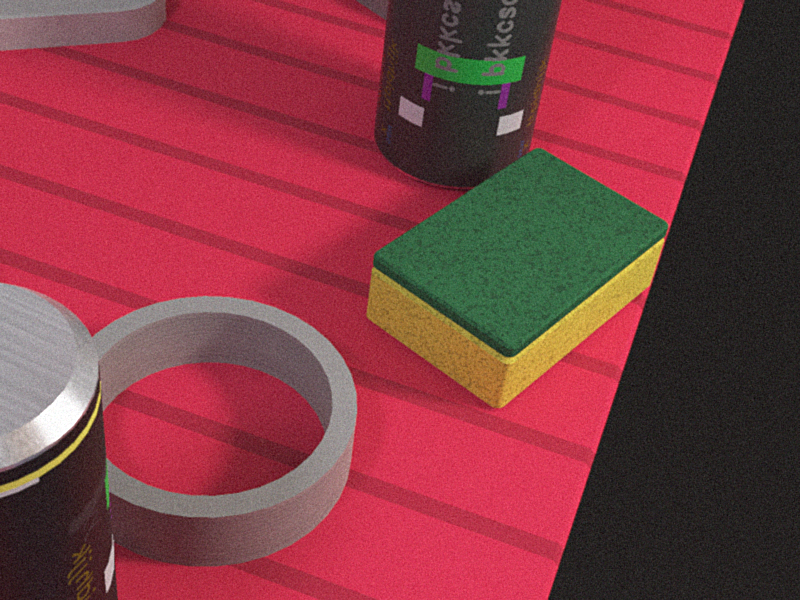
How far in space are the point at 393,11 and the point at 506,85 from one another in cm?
5.1

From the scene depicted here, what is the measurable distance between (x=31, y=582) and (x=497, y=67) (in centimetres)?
28.3

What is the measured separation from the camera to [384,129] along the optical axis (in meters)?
0.520

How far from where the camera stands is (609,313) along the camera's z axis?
0.471 meters

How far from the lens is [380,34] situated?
0.604m

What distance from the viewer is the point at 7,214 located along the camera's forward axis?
484 mm

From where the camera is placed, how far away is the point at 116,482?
0.369 m

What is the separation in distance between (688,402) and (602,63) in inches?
44.18

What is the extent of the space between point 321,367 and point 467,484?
60 millimetres

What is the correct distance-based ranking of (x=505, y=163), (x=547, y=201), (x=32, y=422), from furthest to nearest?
(x=505, y=163), (x=547, y=201), (x=32, y=422)

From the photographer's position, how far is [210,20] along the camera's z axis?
597 mm

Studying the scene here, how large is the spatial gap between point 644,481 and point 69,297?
120.0cm

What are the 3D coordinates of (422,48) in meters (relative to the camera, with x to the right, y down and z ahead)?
(0.008, -0.094, 0.480)

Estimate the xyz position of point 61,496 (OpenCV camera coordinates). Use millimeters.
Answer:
(-67, 39, 255)

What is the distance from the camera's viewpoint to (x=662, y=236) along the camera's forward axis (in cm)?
47.0

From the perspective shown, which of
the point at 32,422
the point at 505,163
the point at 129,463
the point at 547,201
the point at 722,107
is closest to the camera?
the point at 32,422

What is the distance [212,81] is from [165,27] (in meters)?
0.048

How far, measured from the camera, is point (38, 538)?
25.7 centimetres

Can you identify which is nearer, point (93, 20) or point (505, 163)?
point (505, 163)

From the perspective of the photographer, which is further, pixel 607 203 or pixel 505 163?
pixel 505 163

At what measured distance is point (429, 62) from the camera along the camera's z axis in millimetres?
482

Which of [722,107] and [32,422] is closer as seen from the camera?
[32,422]

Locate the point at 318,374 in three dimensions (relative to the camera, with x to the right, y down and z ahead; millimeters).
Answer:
(-26, 24, 416)
